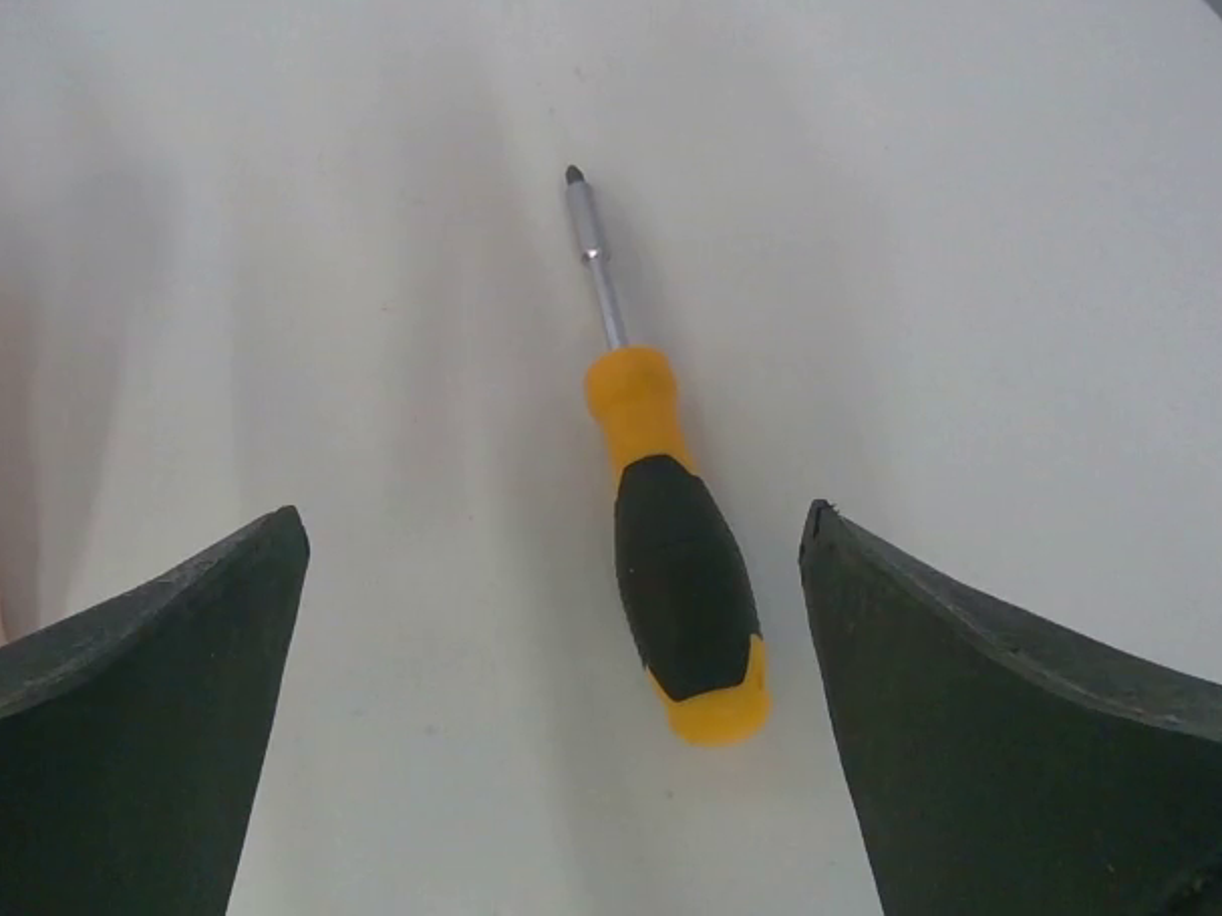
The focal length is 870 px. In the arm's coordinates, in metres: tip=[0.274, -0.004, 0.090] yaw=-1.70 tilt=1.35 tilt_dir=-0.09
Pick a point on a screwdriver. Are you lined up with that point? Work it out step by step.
Screwdriver: at (667, 522)
Spot straight below the gripper: (620, 637)
Offset right in the image ≈ 0.016 m
Offset up in the image ≈ 0.019 m
Image right, in the arm's axes = (cos(yaw), sin(yaw)) = (cos(-1.70), sin(-1.70)) = (-0.129, -0.992)
Image up, in the arm's axes = (-sin(yaw), cos(yaw)) = (0.992, -0.129)
Move = offset right × image right + offset up × image up = 0.016 × (-0.129, -0.992) + 0.019 × (0.992, -0.129) = (0.017, -0.018) m
Target = tip + move = (0.274, -0.004) + (0.017, -0.018) = (0.291, -0.022) m
Distance to move = √(0.017² + (-0.018)²) = 0.025 m
Lined up (within 0.02 m)? 0.025 ≥ 0.02, so no
